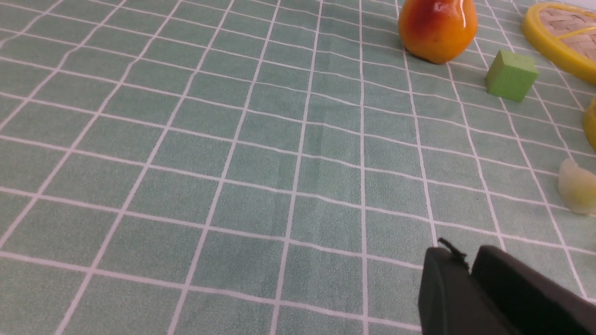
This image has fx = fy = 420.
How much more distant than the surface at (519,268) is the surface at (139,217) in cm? 14.1cm
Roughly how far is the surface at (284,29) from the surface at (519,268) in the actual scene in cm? 38.7cm
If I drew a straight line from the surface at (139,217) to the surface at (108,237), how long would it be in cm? 2.0cm
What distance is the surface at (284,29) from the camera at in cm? 44.1cm
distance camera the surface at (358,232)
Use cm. 27.0cm
